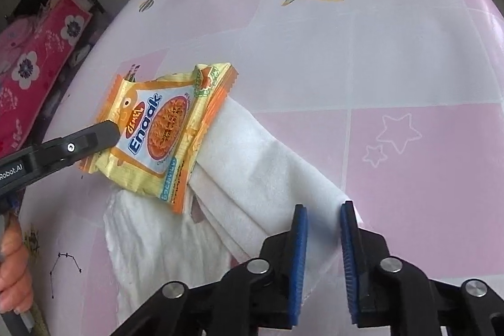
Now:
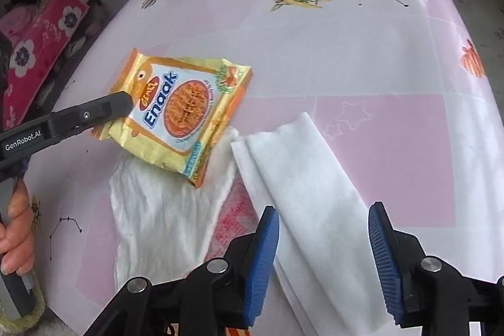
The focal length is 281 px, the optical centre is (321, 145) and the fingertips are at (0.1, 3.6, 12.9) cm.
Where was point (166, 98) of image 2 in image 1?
[150, 121]
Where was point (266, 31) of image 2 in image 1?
[281, 28]
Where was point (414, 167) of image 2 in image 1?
[476, 199]
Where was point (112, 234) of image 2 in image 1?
[111, 279]
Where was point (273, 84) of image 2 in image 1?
[297, 94]
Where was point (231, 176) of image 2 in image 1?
[244, 217]
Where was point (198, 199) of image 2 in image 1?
[204, 243]
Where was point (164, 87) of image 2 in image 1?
[149, 111]
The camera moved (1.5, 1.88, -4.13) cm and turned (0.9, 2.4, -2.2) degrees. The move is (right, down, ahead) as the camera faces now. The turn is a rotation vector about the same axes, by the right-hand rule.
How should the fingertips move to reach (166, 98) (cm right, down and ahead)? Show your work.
Same point in image 1: (150, 121)
Lens distortion: too large to triangulate
Depth ≈ 18.6 cm
Right of the camera ≈ -11.6 cm
Down from the camera ≈ -3.5 cm
Offset = (right, down, depth) - fingertips = (-11.6, -3.5, 18.6) - (0.1, 3.6, 12.9) = (-11.7, -7.1, 5.7) cm
Between the fingers? no
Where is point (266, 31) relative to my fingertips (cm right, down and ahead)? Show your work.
Same point in image 1: (281, 28)
Lens distortion: small
Without the rotation = (281, 28) rotated by (-0.9, -2.4, 2.2) degrees = (274, 31)
Disparity in x = 274 - 266 = 8 px, too small to triangulate
Depth ≈ 27.5 cm
Right of the camera ≈ -5.8 cm
Down from the camera ≈ -12.1 cm
Offset = (right, down, depth) - fingertips = (-5.8, -12.1, 27.5) - (0.1, 3.6, 12.9) = (-5.9, -15.7, 14.6) cm
Between the fingers? no
